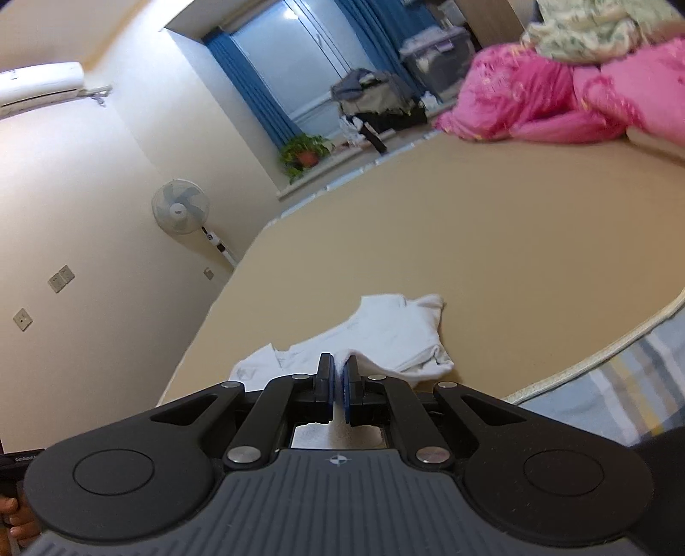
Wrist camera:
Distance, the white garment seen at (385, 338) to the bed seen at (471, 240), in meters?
about 0.298 m
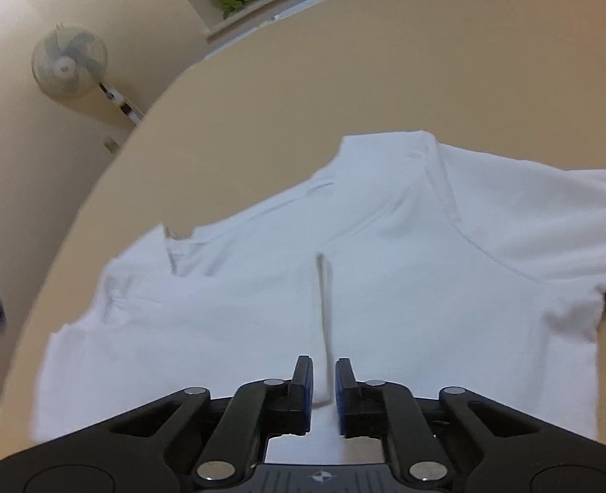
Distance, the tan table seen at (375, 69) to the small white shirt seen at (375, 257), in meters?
about 0.344 m
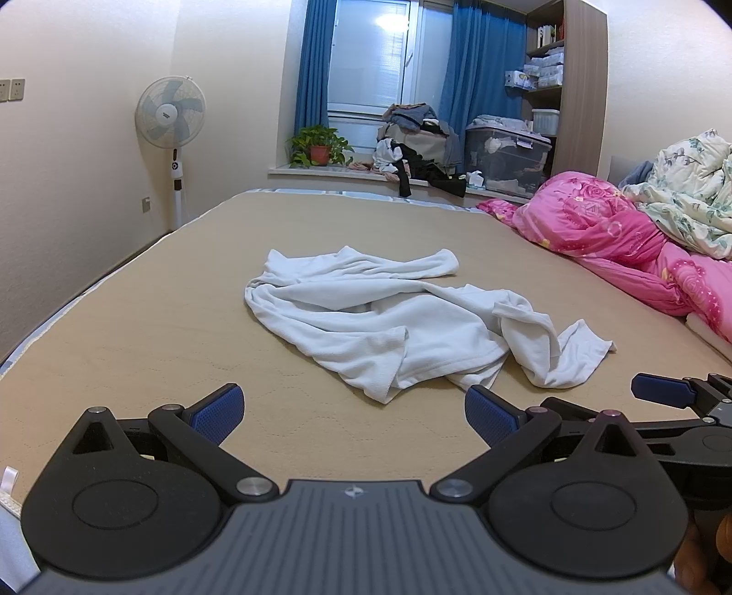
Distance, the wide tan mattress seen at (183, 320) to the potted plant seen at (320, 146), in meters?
about 2.184 m
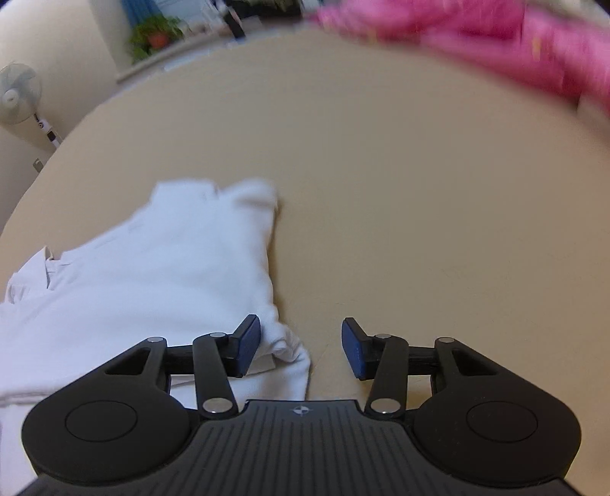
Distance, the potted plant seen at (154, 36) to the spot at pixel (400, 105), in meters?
about 2.165 m
